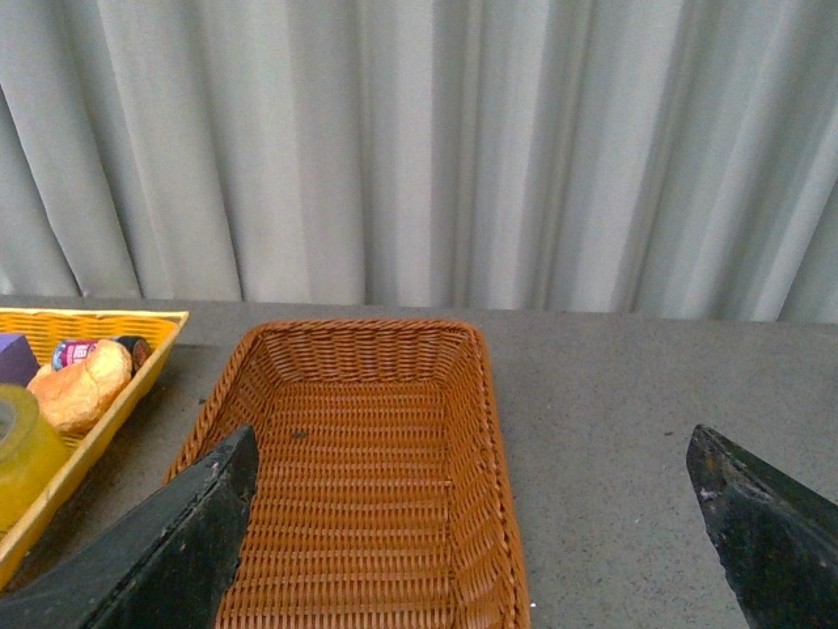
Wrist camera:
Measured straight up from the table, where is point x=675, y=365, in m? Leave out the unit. 0.000
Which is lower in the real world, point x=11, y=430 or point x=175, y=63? point x=11, y=430
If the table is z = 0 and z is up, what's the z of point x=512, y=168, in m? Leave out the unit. 0.194
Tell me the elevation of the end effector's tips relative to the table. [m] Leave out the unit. 0.274
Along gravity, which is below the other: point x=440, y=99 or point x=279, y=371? point x=279, y=371
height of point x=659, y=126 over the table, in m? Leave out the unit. 0.248
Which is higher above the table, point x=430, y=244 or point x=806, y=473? point x=430, y=244
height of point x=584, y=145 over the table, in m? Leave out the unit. 0.219
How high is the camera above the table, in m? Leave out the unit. 0.342
